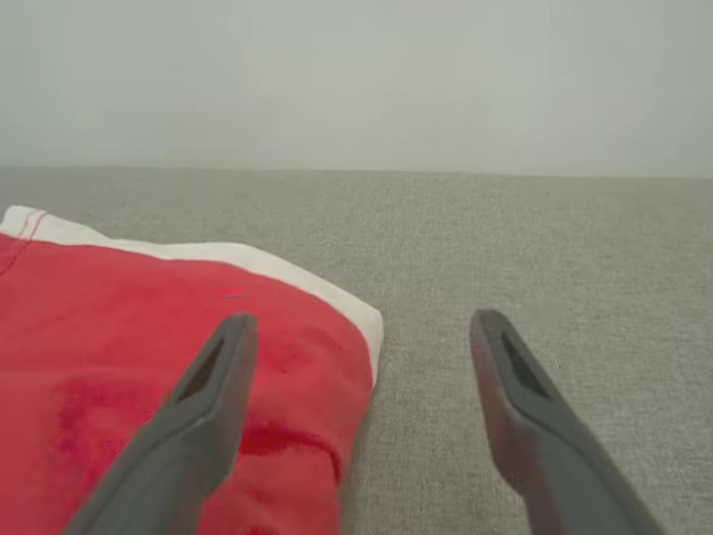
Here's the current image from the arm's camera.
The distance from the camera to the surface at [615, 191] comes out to 33.0 centimeters.
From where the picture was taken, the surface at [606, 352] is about 20.3 centimeters away.
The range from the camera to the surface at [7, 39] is 50.0 centimeters.
